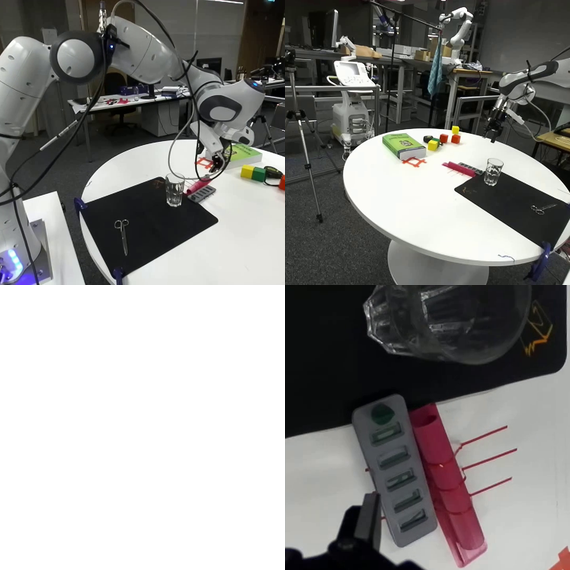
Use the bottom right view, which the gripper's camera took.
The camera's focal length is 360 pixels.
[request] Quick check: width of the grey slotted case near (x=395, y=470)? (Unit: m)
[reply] I'd put it at 0.050 metres.
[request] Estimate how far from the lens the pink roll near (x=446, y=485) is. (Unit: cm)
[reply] Looks like 35.0 centimetres.
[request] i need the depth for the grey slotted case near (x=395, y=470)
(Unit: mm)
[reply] Approximately 337 millimetres.
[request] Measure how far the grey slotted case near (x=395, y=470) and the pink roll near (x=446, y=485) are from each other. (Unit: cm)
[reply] It's about 5.2 centimetres.
